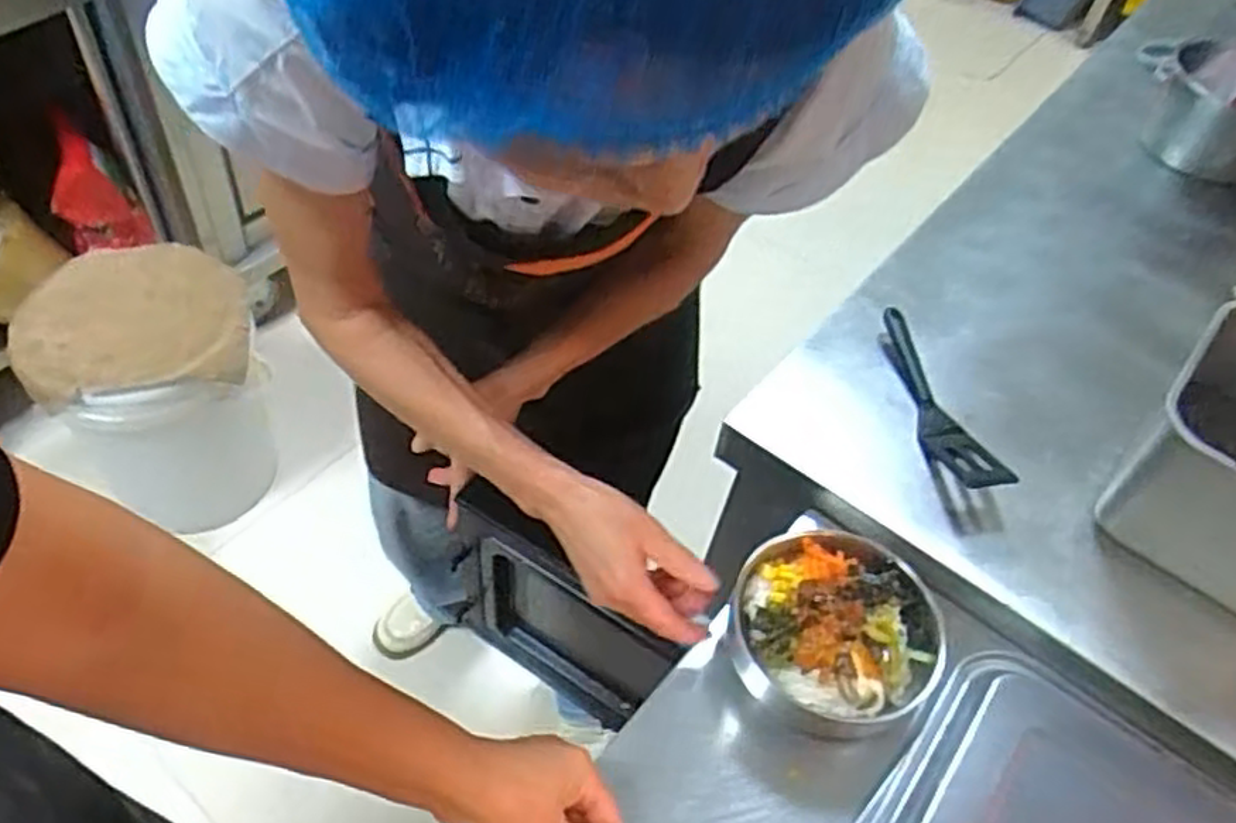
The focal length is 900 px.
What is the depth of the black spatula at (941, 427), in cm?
73.2
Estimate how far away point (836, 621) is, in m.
0.585
